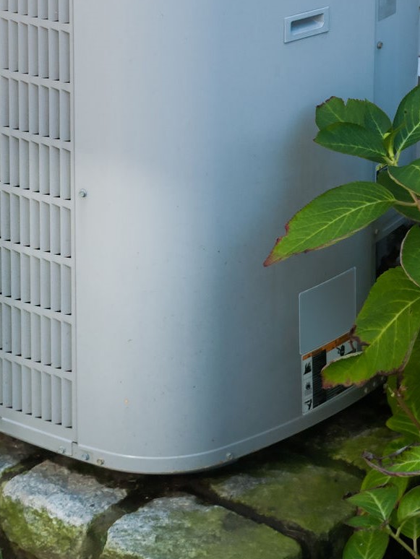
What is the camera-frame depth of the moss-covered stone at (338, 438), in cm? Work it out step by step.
Opposite edges: (291, 448), (381, 396)
Real size across the line of sight ~ 19.4 cm
Apparent size = sqrt((381 - 291)**2 + (448 - 396)**2) = 104 px
Focal length ~ 1580 px
Distance from the camera = focal length * real size / apparent size = 1580 * 19.4 / 104 = 294.7 cm
